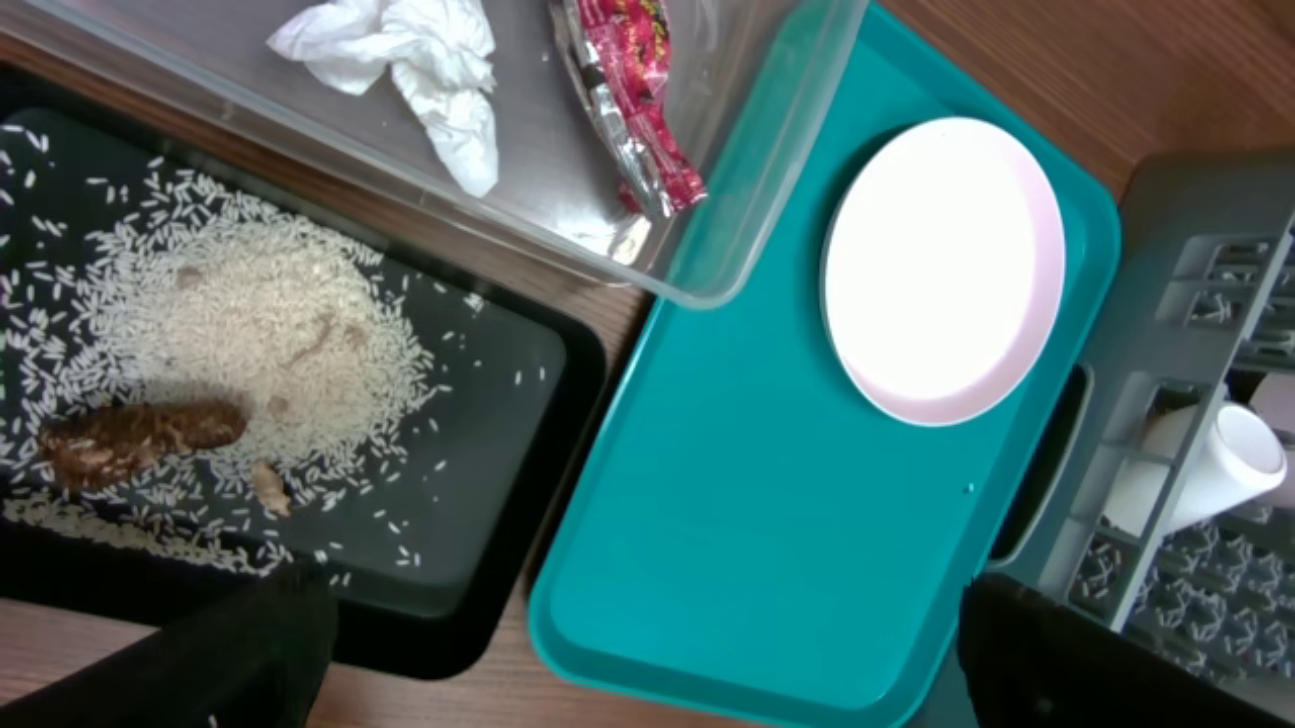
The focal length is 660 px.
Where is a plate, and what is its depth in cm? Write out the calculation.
Pixel: (945, 239)
Edges: (942, 120), (942, 425)
Size in pixels = 425 - 120 = 305 px
Real size ≈ 18.6 cm
Distance from the camera = focal length × real size / size in pixels = 660 × 18.6 / 305 = 40.2 cm
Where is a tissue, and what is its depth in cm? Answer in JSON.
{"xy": [353, 37], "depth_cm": 25.4}
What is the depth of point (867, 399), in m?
0.391
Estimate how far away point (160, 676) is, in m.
0.063
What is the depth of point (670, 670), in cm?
39.5
